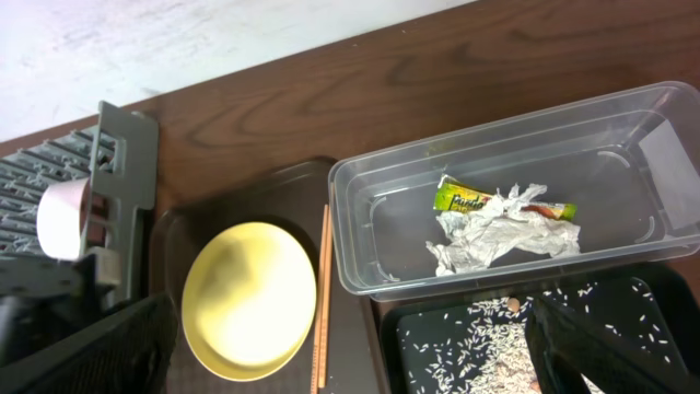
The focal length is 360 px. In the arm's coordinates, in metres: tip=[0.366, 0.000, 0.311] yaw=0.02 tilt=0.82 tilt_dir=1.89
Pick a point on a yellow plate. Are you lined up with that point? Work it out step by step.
Yellow plate: at (248, 297)
Where the gripper would land if it went straight down: (437, 324)
Gap right in the image: about -0.229 m
Gap up in the image: about 0.031 m
Image right, in the arm's axes = (cos(yaw), sin(yaw)) = (cos(0.02), sin(0.02)) = (1.000, 0.020)
Image up, in the arm's axes = (-sin(yaw), cos(yaw)) = (-0.020, 1.000)
Move = gap right * image right + gap up * image up = -0.229 * (1.000, 0.020) + 0.031 * (-0.020, 1.000) = (-0.230, 0.026) m
New position = tip + move = (0.366, 0.000) + (-0.230, 0.026) = (0.136, 0.026) m
Distance to move = sqrt((-0.230)^2 + 0.026^2) = 0.231 m
Lined up (within 0.02 m)? 0.231 >= 0.02, so no
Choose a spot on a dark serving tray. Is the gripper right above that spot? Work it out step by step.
Dark serving tray: at (282, 200)
Where the gripper would land if it went straight down: (437, 324)
Gap right in the image: about -0.190 m
Gap up in the image: about 0.156 m
Image right, in the arm's axes = (cos(yaw), sin(yaw)) = (cos(0.02), sin(0.02)) = (1.000, 0.020)
Image up, in the arm's axes = (-sin(yaw), cos(yaw)) = (-0.020, 1.000)
Move = gap right * image right + gap up * image up = -0.190 * (1.000, 0.020) + 0.156 * (-0.020, 1.000) = (-0.193, 0.152) m
New position = tip + move = (0.366, 0.000) + (-0.193, 0.152) = (0.173, 0.152) m
Distance to move = sqrt((-0.193)^2 + 0.152^2) = 0.246 m
Lined up (within 0.02 m)? 0.246 >= 0.02, so no
